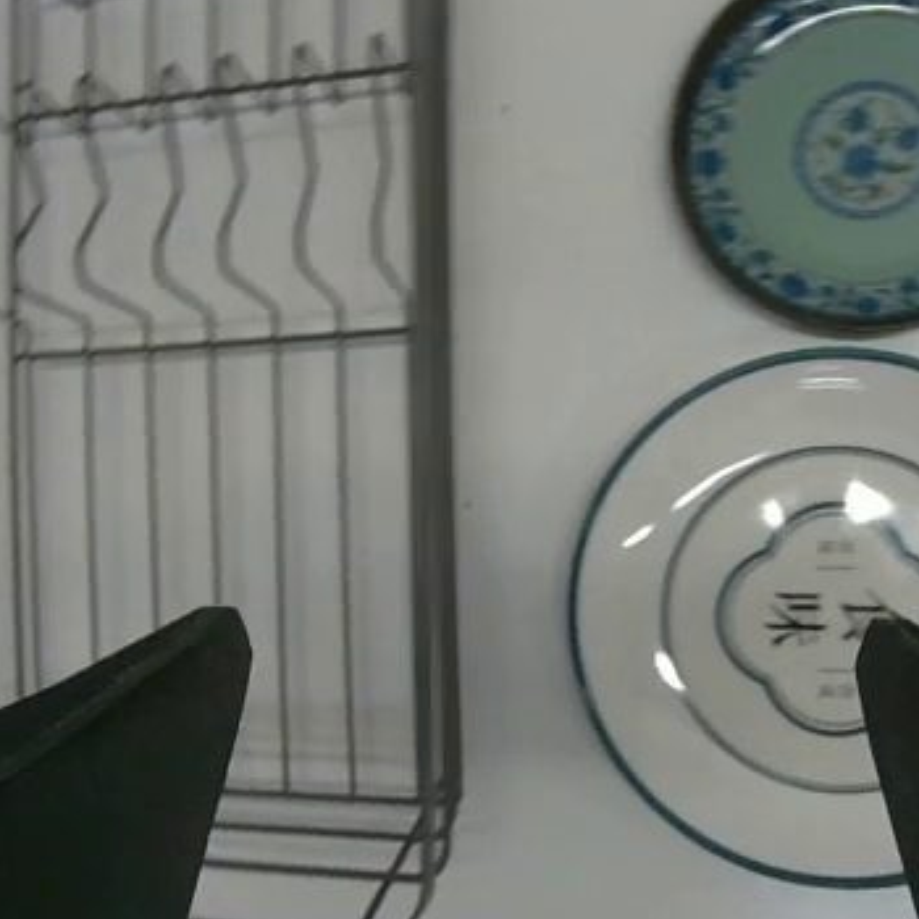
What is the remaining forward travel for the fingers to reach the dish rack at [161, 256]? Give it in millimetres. 306 millimetres
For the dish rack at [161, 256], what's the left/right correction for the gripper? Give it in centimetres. 17.6 centimetres left
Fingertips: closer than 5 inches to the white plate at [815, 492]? no
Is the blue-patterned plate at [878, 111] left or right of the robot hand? right
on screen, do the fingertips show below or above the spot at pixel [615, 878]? above
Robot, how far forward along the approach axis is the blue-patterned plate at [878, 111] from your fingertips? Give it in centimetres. 28.7 centimetres
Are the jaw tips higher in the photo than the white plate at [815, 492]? no
